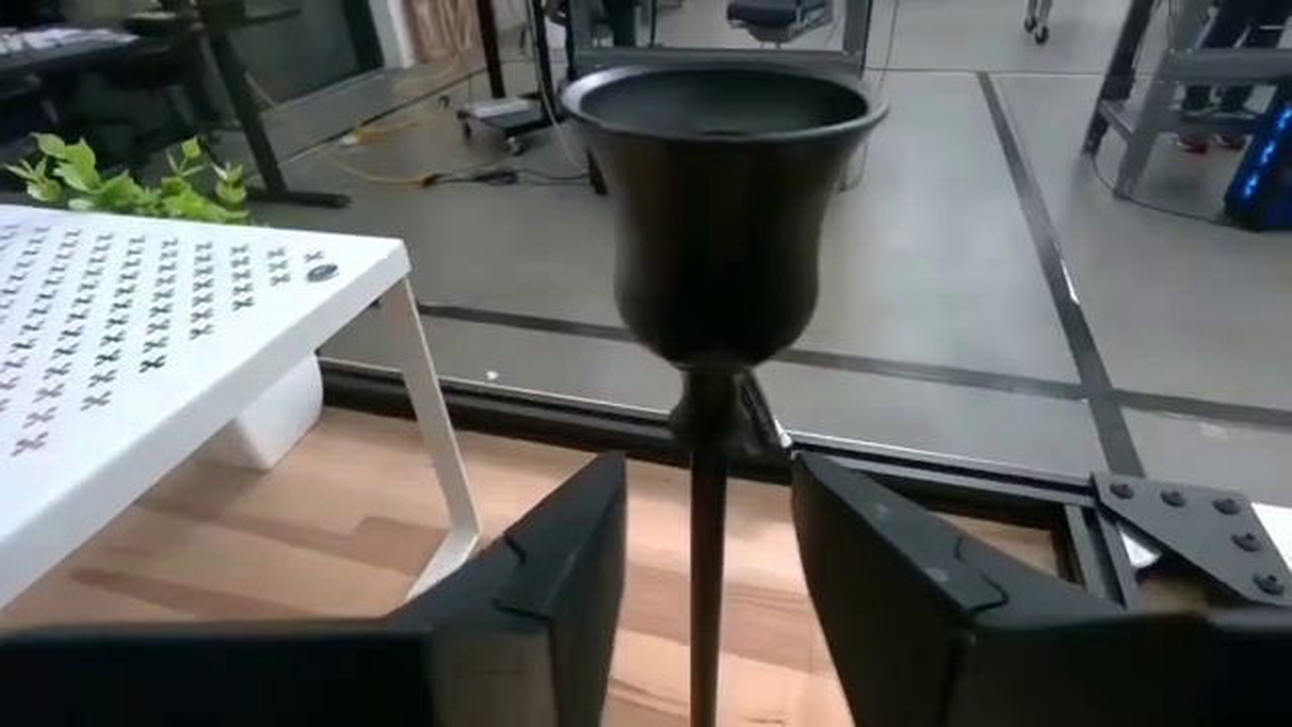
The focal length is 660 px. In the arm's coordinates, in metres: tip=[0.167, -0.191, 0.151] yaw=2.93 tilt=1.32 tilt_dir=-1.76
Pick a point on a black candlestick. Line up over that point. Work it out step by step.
Black candlestick: at (719, 223)
Where the gripper would land: (722, 480)
Gap right in the picture ~ 0.000 m
Gap up in the picture ~ -0.005 m (as if seen from straight overhead; perspective puts the point's pixel above the landing spot)
Picture right, in the arm's axes = (cos(yaw), sin(yaw)) = (cos(2.93), sin(2.93)) = (-0.978, 0.210)
Picture up, in the arm's axes = (-sin(yaw), cos(yaw)) = (-0.210, -0.978)
Move = gap right * picture right + gap up * picture up = 0.000 * (-0.978, 0.210) + (-0.005) * (-0.210, -0.978) = (0.001, 0.005) m
Target = tip + move = (0.167, -0.191) + (0.001, 0.005) = (0.168, -0.186) m
Distance to move = sqrt(0.001**2 + 0.005**2) = 0.005 m
Already lined up (within 0.02 m)? 0.005 < 0.02, so yes
